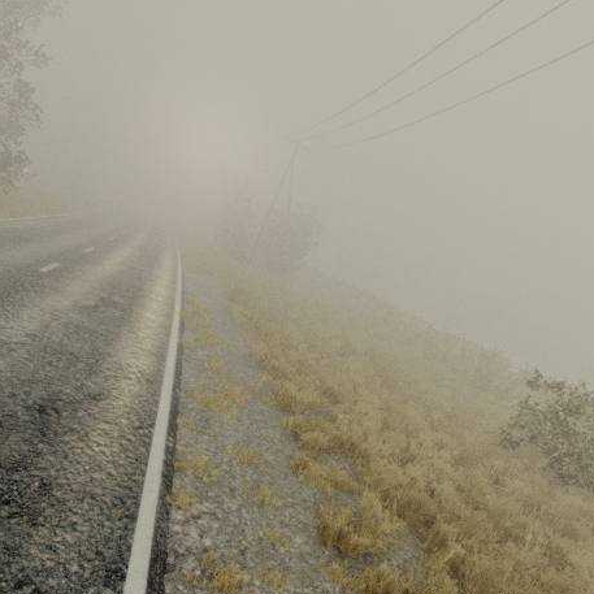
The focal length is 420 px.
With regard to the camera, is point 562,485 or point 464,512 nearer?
point 464,512

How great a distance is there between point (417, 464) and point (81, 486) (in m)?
5.64

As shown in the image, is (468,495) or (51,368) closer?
(51,368)

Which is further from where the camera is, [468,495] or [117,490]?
[468,495]

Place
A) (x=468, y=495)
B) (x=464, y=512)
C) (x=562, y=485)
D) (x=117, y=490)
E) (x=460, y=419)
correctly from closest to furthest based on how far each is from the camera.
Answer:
(x=117, y=490), (x=464, y=512), (x=468, y=495), (x=562, y=485), (x=460, y=419)

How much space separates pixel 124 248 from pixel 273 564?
18342 millimetres

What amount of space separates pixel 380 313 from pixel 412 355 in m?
7.94

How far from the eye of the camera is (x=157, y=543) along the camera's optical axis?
3766 mm

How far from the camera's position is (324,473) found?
619 centimetres

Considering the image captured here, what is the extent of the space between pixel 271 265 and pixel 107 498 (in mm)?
33963

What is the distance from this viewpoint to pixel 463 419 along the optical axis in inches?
451

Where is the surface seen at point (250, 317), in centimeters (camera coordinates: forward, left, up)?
(1552, 177, -81)

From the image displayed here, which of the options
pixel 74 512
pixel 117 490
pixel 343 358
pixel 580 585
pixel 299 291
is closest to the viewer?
pixel 74 512

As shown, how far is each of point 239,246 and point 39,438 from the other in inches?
1296

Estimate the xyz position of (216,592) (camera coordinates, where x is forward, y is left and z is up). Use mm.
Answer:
(3622, 723, -2642)

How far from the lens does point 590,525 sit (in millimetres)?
7668

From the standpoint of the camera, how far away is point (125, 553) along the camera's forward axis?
3.49 metres

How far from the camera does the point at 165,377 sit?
7354mm

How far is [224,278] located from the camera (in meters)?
22.3

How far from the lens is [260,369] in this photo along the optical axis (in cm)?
1019

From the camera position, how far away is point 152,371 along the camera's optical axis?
7388 mm
